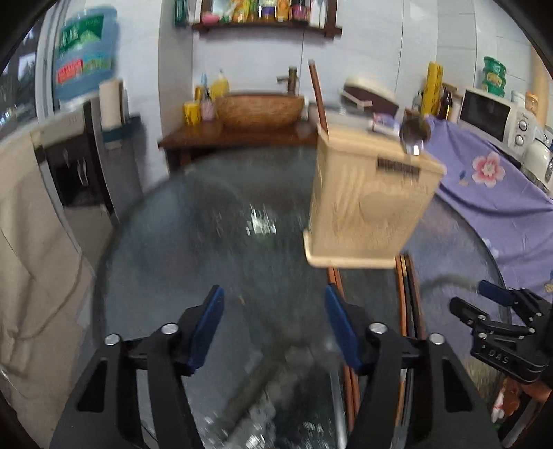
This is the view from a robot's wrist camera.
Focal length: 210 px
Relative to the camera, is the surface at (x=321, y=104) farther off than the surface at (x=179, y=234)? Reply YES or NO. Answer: NO
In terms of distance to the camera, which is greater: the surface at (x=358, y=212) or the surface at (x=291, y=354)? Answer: The surface at (x=358, y=212)
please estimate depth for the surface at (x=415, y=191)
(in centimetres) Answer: Approx. 18.5 centimetres
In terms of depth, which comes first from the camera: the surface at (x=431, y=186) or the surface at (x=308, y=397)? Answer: The surface at (x=308, y=397)
